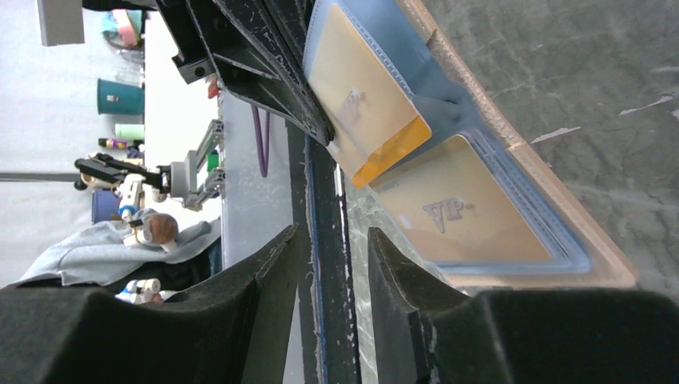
Q1. From the surface at (198,126), how far is the surface at (388,51)? (in centimetres)
A1. 267.2 centimeters

Q2. Check if the surface at (538,214) is closer to camera than the surface at (120,246). Write 1 for yes and 0 for no.
A2. 1

Q3. depth of the surface at (662,162)
(in centimetres)
A3. 13.9 centimeters

Q4. Quick one: depth of the surface at (198,126)? (in centimetres)
A4. 251.7 centimeters

